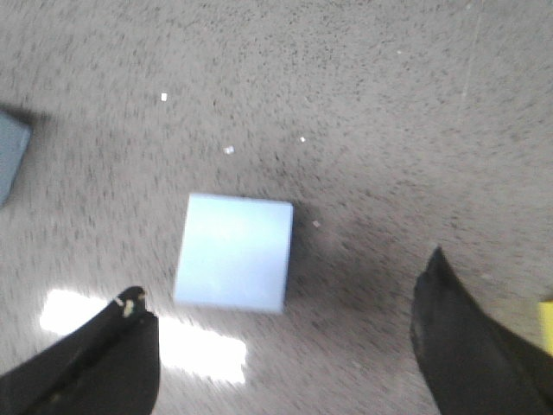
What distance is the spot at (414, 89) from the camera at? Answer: It's about 31.4 centimetres away.
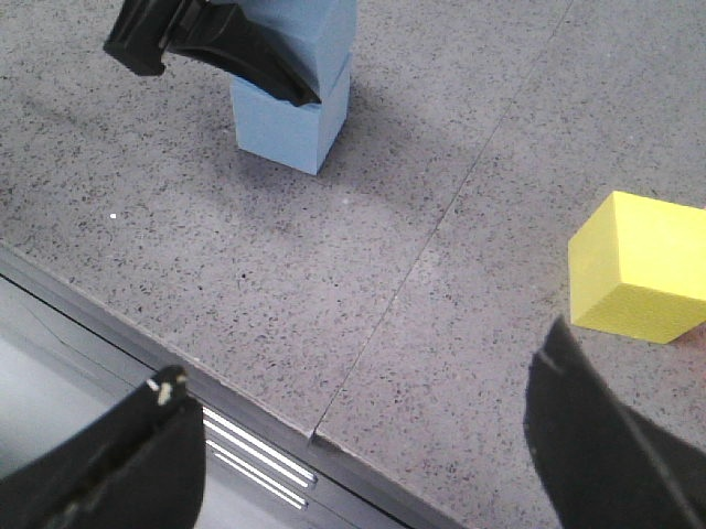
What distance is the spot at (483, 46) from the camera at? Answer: It's about 46.1 centimetres away.
